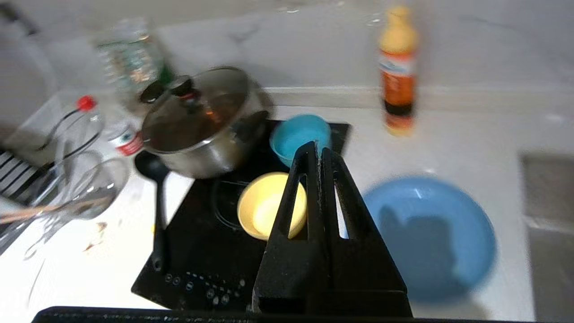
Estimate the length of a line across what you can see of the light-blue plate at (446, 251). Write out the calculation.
True size ~ 18.2 cm
Edge pixels: (410, 176), (466, 293)
Apparent size = sqrt((466 - 410)**2 + (293 - 176)**2) = 130 px
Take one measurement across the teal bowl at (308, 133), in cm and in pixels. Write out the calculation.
True size ~ 12.2 cm
Edge pixels: (272, 150), (330, 124)
Apparent size = sqrt((330 - 272)**2 + (150 - 124)**2) = 64 px
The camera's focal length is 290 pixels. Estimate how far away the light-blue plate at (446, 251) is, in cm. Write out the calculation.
Distance from the camera = focal length * true size / apparent size = 290 * 18.2 / 130 = 40.6 cm
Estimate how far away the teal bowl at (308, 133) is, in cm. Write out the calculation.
Distance from the camera = focal length * true size / apparent size = 290 * 12.2 / 64 = 55.3 cm
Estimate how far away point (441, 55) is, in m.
0.508
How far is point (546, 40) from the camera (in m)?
0.433
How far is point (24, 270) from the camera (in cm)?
63.1
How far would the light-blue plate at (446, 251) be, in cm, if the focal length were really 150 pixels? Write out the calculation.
Distance from the camera = focal length * true size / apparent size = 150 * 18.2 / 130 = 21.0 cm
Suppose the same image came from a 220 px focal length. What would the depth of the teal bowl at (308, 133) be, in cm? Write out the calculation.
Distance from the camera = focal length * true size / apparent size = 220 * 12.2 / 64 = 41.9 cm
